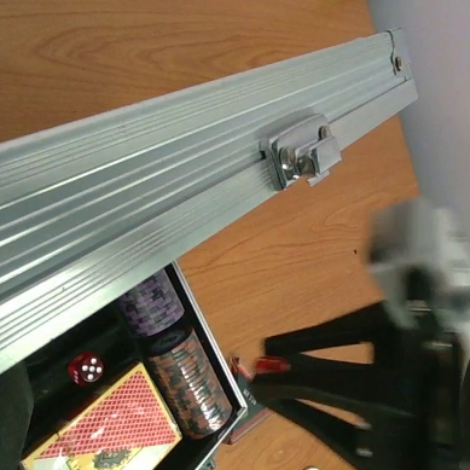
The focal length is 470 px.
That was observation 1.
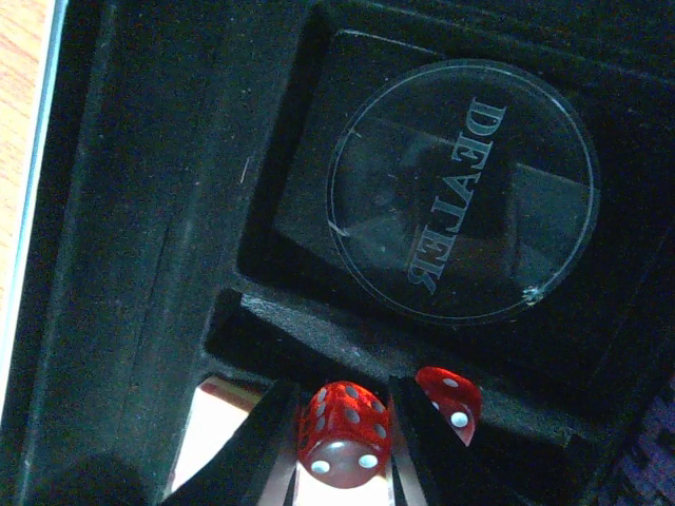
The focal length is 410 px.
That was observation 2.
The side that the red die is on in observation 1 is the left.
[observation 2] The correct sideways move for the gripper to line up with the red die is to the right.
